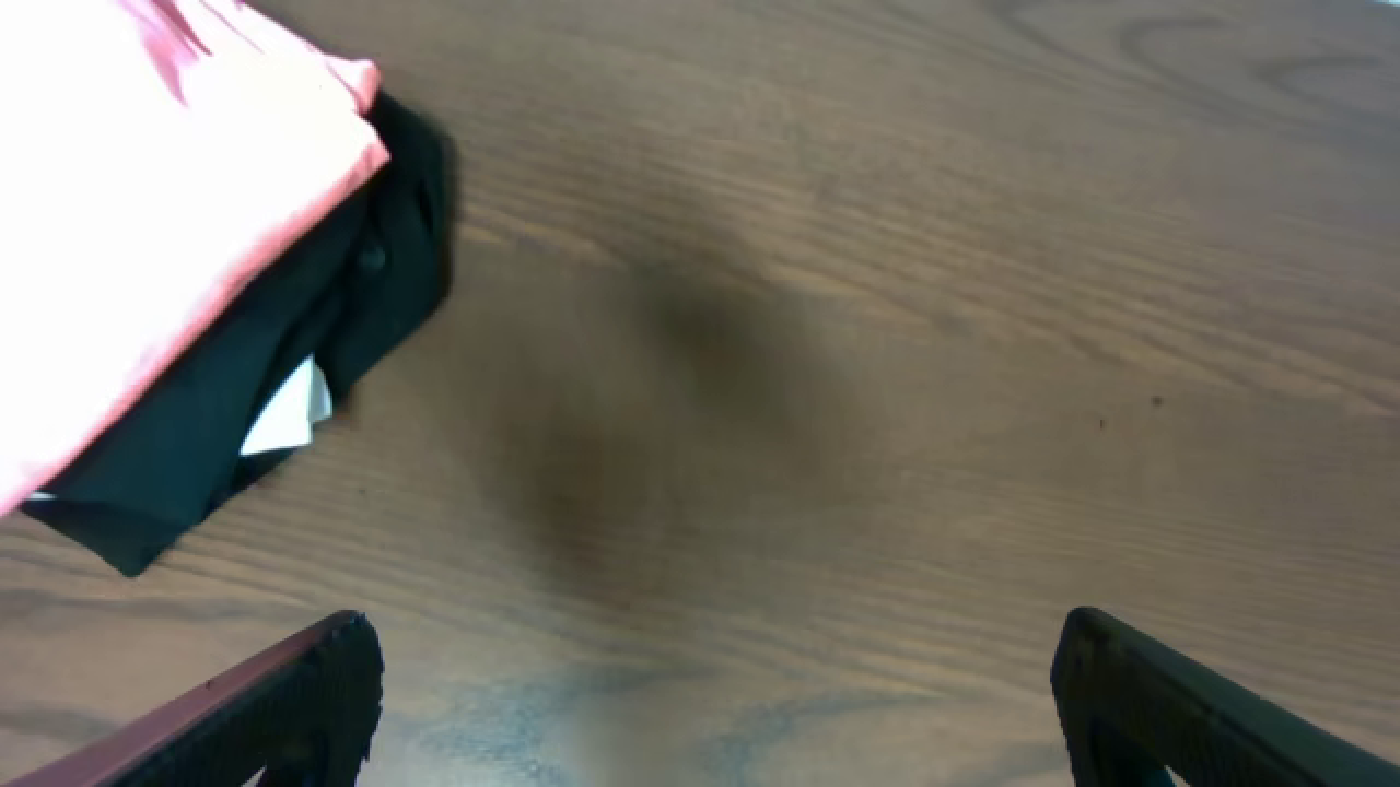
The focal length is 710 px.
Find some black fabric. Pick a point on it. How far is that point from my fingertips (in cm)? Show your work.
Where the fingertips would meet: at (699, 646), depth ≈ 9.5 cm
Black fabric: at (353, 287), depth ≈ 29.2 cm
Forward = object depth − fingertip depth = 29.2 − 9.5 = 19.7 cm
Right of the fingertips ≈ -14.5 cm
Down from the fingertips ≈ -7.8 cm
Total distance = √(forward² + right² + down²) = √(19.7² + (-14.5)² + (-7.8)²) = 25.7 cm
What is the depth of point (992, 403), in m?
0.365
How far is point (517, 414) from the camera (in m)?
0.326
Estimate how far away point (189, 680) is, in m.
0.271
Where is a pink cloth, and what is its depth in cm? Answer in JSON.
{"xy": [187, 134], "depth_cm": 22.0}
